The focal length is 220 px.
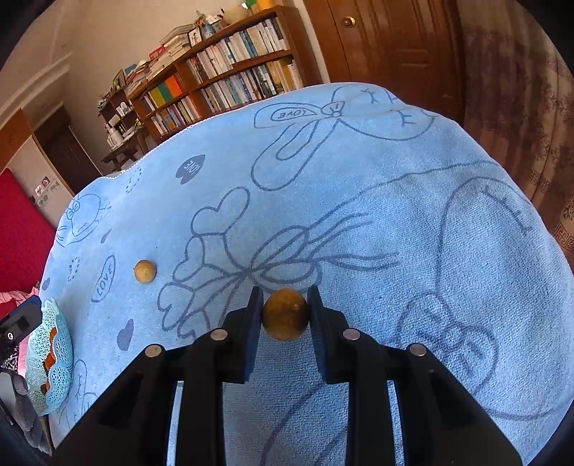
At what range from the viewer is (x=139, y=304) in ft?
0.645

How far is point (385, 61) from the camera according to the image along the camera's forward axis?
0.822 metres

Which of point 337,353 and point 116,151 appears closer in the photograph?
point 337,353

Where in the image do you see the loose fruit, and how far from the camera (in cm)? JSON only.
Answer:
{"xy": [144, 271], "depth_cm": 20.1}

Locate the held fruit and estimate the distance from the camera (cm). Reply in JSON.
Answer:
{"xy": [286, 314], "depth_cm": 10.6}

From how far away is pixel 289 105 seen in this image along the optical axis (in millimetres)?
358

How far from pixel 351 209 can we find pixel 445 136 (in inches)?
5.80

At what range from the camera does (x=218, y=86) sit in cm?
117.6

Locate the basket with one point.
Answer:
(50,358)

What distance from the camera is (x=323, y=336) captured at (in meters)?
0.079

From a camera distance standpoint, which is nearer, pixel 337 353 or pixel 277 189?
pixel 337 353

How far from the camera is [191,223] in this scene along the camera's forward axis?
0.244 meters

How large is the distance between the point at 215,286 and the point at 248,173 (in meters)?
0.147

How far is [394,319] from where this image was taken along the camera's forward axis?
0.383 feet

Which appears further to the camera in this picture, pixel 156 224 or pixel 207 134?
pixel 207 134

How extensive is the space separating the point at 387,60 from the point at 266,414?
1395mm

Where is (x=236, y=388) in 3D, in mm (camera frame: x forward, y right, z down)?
(120, -32, 102)

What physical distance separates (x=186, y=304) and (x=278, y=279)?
0.089 m

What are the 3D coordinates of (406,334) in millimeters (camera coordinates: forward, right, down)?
(107, 72, 59)

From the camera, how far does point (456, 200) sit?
0.136 meters
